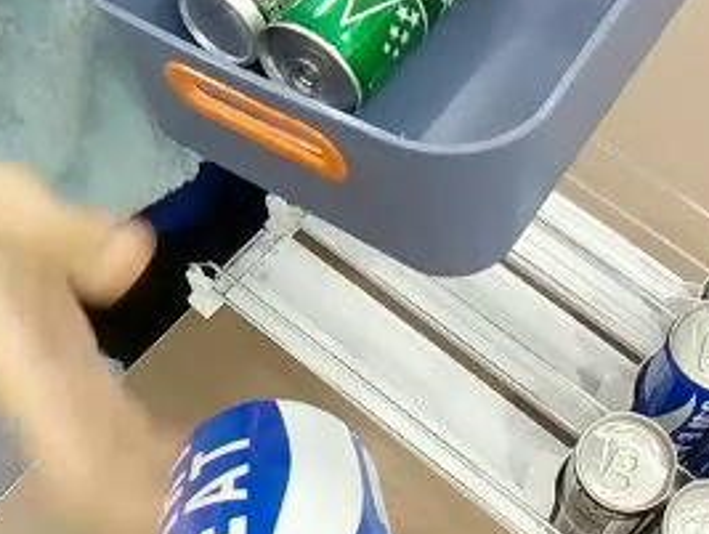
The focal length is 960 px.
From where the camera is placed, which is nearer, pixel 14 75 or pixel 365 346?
pixel 14 75

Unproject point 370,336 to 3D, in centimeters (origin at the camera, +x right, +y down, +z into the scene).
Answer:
(1.1, 4.5, 62.9)

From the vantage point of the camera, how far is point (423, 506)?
0.57 m

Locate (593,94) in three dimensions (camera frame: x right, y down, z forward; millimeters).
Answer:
(93, -68, 360)

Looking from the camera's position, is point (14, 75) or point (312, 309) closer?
point (14, 75)

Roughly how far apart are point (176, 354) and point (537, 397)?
0.24m

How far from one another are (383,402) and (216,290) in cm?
13.7

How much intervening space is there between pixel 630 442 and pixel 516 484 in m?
0.13

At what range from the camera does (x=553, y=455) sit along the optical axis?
0.58 metres

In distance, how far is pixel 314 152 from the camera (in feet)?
1.17

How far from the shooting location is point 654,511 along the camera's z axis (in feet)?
1.50

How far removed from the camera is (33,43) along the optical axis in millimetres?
522

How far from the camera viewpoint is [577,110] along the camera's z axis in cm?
35.3

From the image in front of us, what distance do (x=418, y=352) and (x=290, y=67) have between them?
0.27 m

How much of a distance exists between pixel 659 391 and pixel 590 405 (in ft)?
0.34

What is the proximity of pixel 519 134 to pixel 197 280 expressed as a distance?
35.6cm

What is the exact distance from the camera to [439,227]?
0.36 meters

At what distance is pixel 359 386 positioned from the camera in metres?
0.61

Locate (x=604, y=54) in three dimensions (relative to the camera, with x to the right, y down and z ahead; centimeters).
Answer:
(9.3, -8.0, 34.4)

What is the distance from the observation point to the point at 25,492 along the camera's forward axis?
58.7cm
